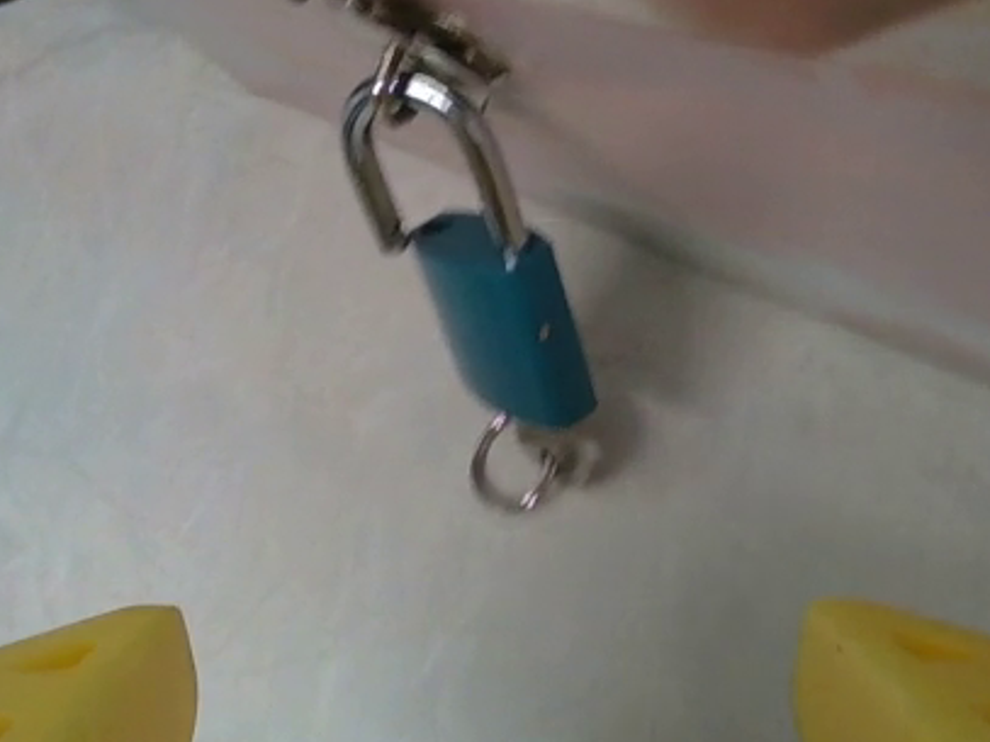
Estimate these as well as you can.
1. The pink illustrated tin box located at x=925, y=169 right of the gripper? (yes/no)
yes
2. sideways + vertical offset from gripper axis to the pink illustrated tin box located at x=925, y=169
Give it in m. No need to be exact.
The sideways and vertical offset from the gripper's axis to the pink illustrated tin box located at x=925, y=169 is 0.03 metres to the right and 0.05 metres up.
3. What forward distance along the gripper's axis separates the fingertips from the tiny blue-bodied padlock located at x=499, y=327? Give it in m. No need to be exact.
That'd be 0.04 metres.
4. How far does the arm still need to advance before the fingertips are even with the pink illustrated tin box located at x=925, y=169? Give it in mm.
The pink illustrated tin box located at x=925, y=169: 6 millimetres.
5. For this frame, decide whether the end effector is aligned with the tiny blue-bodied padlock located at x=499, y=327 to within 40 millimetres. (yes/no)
yes
